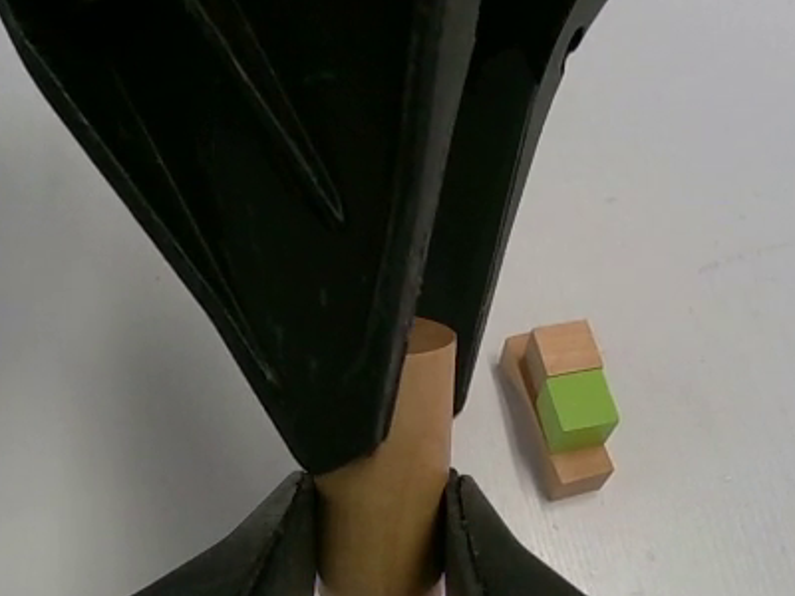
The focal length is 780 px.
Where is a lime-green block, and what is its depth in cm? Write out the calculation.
Pixel: (577, 410)
Edge pixels: (538, 418), (612, 403)
Size in pixels = √((612 − 538)² + (418 − 403)²) = 76 px
Actual size ≈ 3.2 cm
Depth = focal length × actual size ÷ size in pixels = 780 × 3.2 ÷ 76 = 32.8 cm
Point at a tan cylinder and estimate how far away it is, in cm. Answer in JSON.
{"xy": [378, 503], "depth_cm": 12.9}
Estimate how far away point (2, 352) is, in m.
0.378
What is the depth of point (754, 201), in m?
0.437
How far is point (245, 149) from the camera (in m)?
0.108
